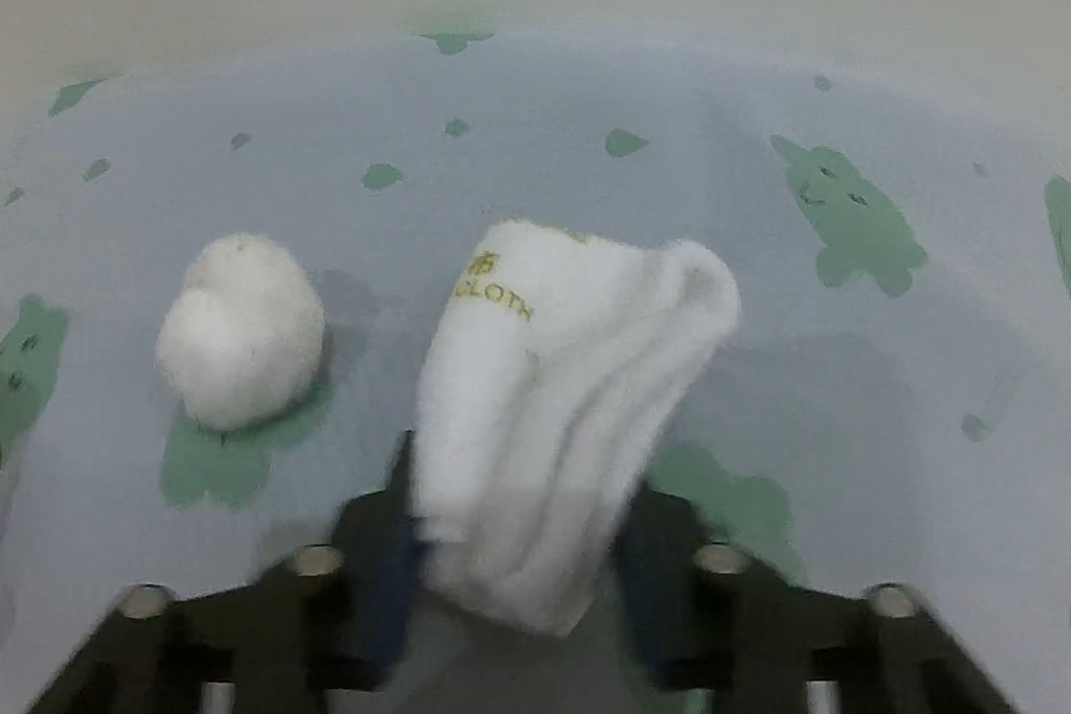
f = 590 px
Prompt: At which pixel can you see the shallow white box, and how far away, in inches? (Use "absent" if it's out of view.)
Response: absent

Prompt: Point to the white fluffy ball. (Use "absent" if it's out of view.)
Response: column 241, row 343

